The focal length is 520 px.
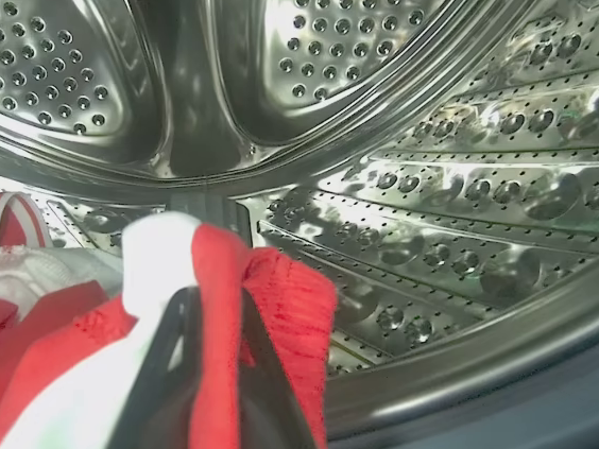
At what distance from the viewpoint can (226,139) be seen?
15.92 inches

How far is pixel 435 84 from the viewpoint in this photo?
376mm

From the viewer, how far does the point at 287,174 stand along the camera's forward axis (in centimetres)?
40.8

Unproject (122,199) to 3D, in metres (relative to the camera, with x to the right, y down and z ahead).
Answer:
(-0.141, -0.020, 0.400)

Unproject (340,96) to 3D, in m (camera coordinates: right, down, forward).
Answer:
(0.029, -0.093, 0.395)

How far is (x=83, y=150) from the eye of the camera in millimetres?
393

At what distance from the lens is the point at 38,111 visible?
1.215 ft

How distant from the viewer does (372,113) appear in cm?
39.2

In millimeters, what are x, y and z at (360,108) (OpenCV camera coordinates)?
(43, -83, 395)

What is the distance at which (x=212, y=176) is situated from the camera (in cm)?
41.3

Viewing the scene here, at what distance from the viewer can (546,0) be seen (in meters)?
0.34

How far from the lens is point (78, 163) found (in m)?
0.40
